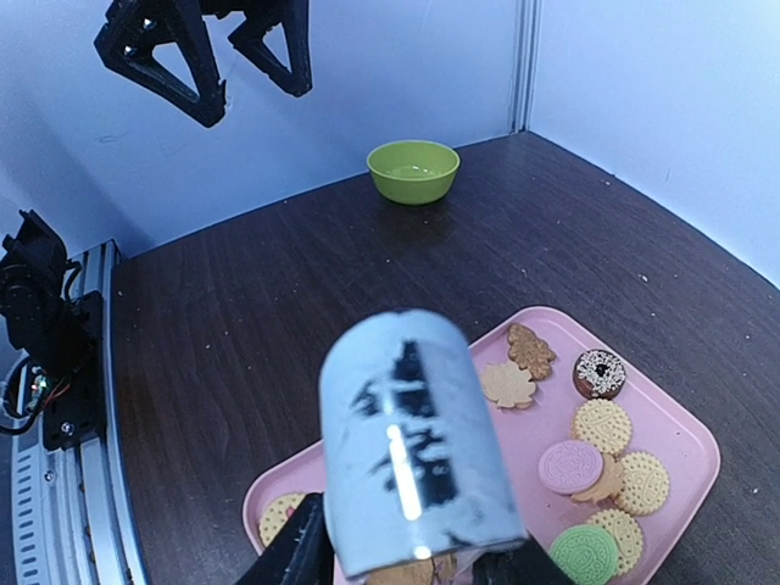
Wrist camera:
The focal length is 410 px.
Q1. Describe the brown leaf-shaped cookie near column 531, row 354's position with the gripper's fingertips as the reference point: three values x, y, z in millimetres, camera axes x right, y down, z forward.
A1. 108, -3, 227

